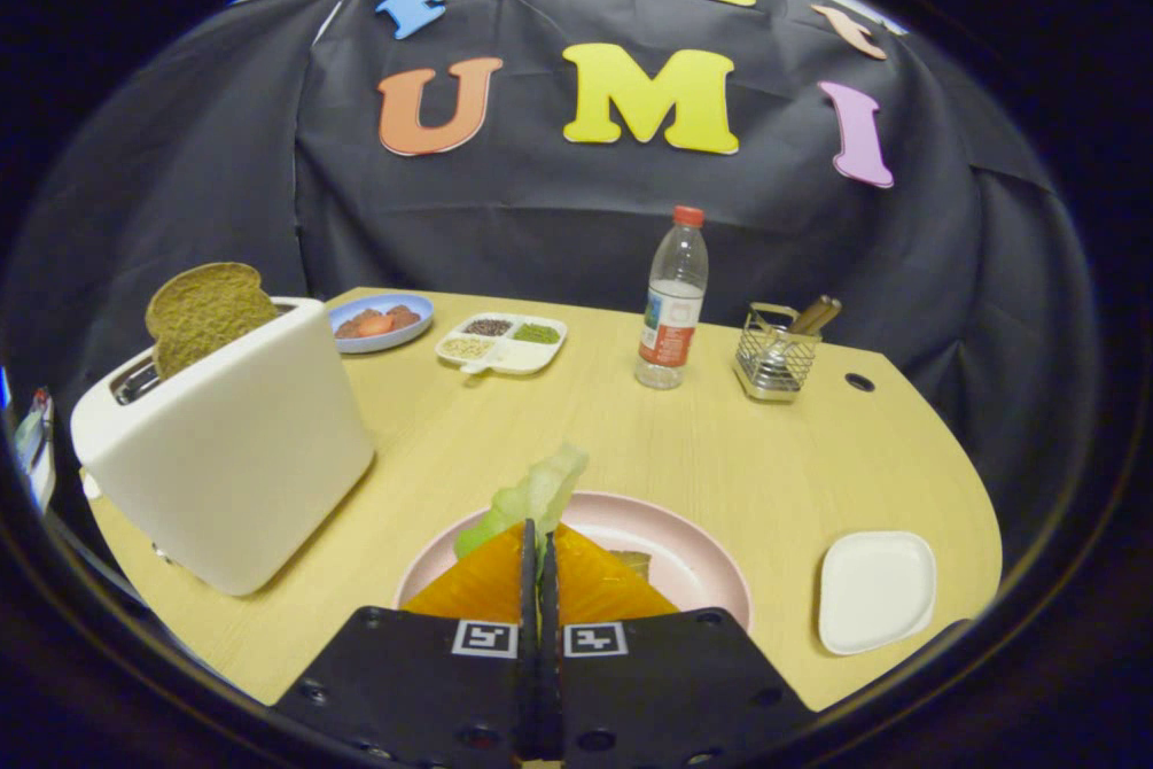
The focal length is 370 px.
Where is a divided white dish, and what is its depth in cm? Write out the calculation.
Pixel: (501, 343)
Endpoints: (440, 341), (562, 345)
Apparent size = √((562 − 440)² + (345 − 341)²) = 122 px
True size ≈ 17.0 cm
Distance from the camera = focal length × true size / apparent size = 370 × 17.0 / 122 = 51.6 cm
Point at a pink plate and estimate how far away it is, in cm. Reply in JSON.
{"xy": [686, 557], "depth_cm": 20.5}
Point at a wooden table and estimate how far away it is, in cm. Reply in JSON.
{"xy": [613, 436], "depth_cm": 35.5}
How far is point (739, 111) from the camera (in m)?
0.510
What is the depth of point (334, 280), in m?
0.853
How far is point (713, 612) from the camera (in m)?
0.062
